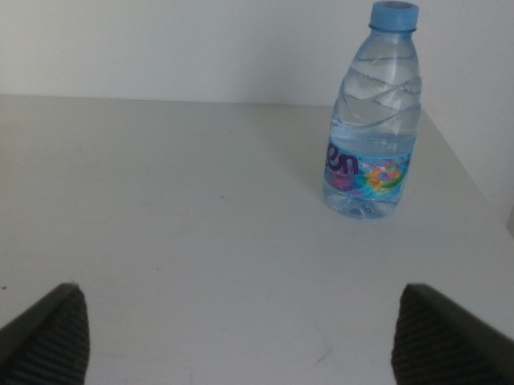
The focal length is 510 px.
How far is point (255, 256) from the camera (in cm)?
39.2
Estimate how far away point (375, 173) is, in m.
0.40
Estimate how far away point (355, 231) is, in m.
0.42
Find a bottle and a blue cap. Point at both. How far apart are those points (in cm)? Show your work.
Bottle: pixel (378, 107), depth ≈ 38.0 cm
Blue cap: pixel (395, 15), depth ≈ 34.7 cm
Gap across the image ≈ 5.7 cm
Depth gap = 38.0 − 34.7 = 3.3 cm
Straight-line distance = √(gap across the image² + depth gap²) = √(5.7² + 3.3²) = 6.6 cm
